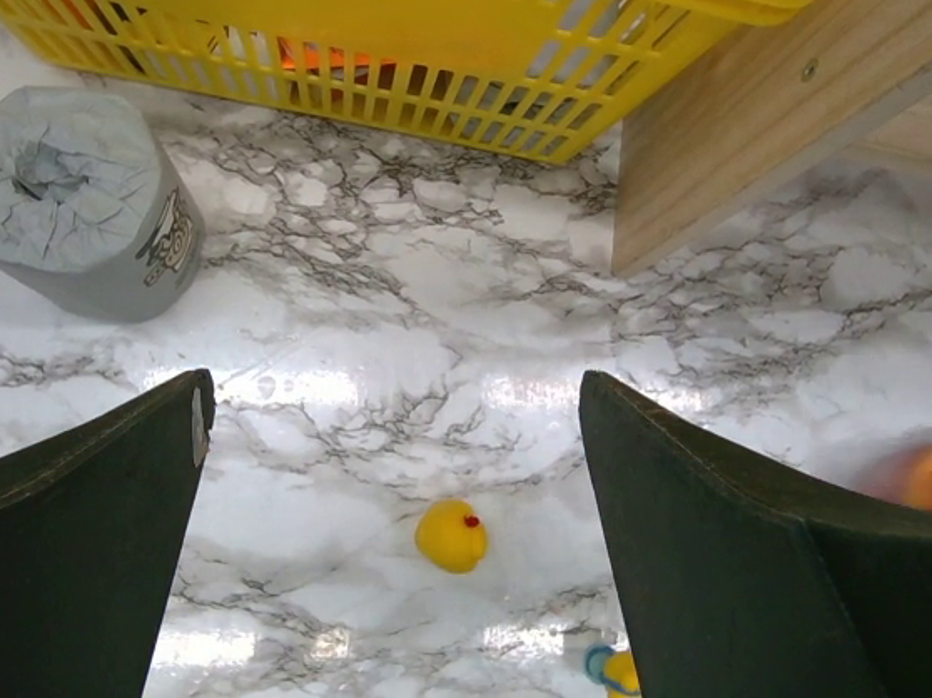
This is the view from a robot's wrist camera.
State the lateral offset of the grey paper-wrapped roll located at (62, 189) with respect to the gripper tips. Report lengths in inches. 7 in to the left or so.
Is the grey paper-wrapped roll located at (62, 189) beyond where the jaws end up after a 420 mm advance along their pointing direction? No.
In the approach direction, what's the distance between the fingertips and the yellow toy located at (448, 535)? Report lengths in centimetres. Close to 6 cm.
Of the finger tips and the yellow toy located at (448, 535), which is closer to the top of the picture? The finger tips are nearer the top of the picture than the yellow toy located at (448, 535).
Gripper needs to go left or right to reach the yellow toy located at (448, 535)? My answer: right.
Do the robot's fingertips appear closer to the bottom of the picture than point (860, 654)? No.
